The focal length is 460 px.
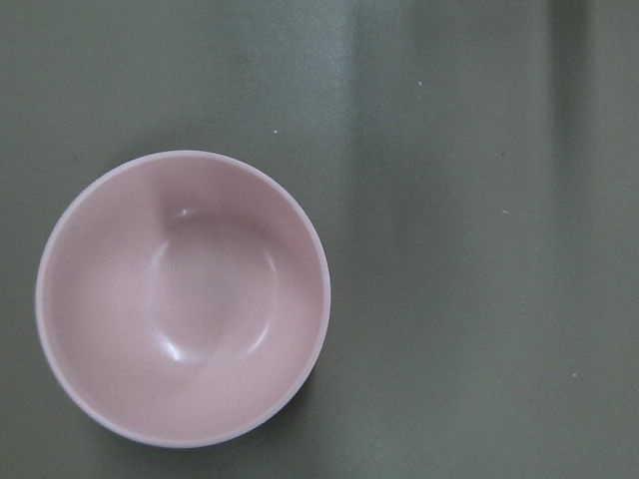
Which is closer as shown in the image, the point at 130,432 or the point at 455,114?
the point at 130,432

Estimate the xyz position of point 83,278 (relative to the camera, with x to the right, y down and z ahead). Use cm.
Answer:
(-11.9, 2.0, 23.0)

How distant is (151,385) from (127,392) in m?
0.014

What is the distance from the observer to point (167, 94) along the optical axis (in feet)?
0.895

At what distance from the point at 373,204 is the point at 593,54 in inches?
6.33

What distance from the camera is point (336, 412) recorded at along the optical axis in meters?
0.264

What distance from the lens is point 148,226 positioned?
0.249 metres

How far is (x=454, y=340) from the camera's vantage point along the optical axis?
0.876 ft

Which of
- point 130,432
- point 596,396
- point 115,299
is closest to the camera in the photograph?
point 130,432

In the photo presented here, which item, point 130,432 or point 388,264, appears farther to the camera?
point 388,264

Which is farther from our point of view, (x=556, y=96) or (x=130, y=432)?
(x=556, y=96)

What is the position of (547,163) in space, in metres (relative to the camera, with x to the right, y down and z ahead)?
(0.134, -0.044, 0.273)

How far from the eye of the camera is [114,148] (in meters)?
0.271

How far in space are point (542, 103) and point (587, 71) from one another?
0.112 feet

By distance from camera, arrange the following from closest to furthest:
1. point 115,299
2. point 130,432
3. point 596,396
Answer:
point 130,432
point 115,299
point 596,396

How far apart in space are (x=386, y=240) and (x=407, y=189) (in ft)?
0.108

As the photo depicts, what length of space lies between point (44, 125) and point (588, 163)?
32.2cm

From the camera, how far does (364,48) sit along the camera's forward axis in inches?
10.84

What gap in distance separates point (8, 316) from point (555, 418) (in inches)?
12.62

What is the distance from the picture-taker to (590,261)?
0.886ft

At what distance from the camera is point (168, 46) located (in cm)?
27.4

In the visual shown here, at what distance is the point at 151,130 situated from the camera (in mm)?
272

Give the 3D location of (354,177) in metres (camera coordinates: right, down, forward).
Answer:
(0.020, -0.036, 0.272)
